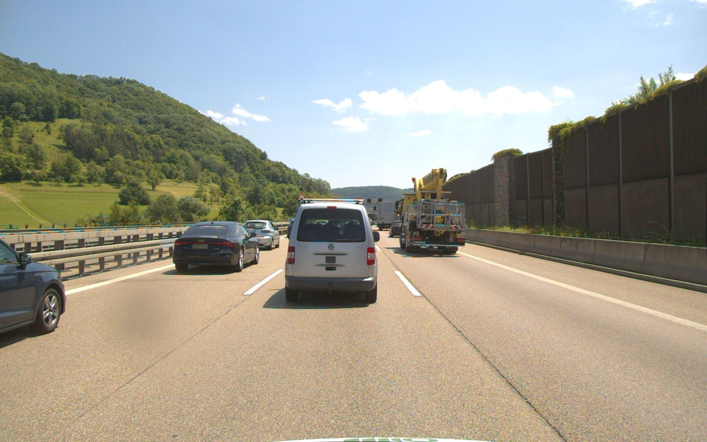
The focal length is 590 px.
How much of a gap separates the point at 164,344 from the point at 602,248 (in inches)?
663

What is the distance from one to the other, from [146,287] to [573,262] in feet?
50.1

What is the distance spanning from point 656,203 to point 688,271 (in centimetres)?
638

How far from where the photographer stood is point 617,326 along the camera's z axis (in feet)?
28.6

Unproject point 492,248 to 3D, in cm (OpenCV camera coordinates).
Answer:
(725, 161, 3242)

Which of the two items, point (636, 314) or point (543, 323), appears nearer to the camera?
point (543, 323)

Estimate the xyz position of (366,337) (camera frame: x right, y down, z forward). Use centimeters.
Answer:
(9, 150, 780)

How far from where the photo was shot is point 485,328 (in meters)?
8.54

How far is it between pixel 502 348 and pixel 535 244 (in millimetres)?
21600

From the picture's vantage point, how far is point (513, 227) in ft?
125

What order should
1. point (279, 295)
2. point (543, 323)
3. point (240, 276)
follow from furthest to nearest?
point (240, 276) → point (279, 295) → point (543, 323)

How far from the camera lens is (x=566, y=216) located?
1156 inches

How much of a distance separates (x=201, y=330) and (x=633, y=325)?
6.34 m

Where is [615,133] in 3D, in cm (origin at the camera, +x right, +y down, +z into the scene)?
(1026, -320, 2380)

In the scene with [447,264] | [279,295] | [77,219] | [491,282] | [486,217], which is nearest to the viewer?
[279,295]

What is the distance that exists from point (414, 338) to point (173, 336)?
314 cm

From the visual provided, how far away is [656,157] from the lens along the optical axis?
812 inches

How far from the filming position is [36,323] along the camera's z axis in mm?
7761

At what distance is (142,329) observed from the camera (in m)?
8.20

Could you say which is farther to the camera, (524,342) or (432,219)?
(432,219)

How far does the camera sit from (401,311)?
32.9ft

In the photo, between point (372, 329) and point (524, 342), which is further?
point (372, 329)

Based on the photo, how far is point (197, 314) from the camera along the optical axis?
31.6 feet
